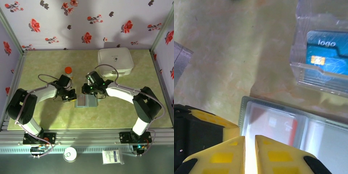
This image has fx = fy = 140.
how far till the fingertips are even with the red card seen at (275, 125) 5.8 cm
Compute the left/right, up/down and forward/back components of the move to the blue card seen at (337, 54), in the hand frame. 6.7 cm right, then 5.0 cm up, then 3.8 cm forward
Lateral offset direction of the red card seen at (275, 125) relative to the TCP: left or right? right
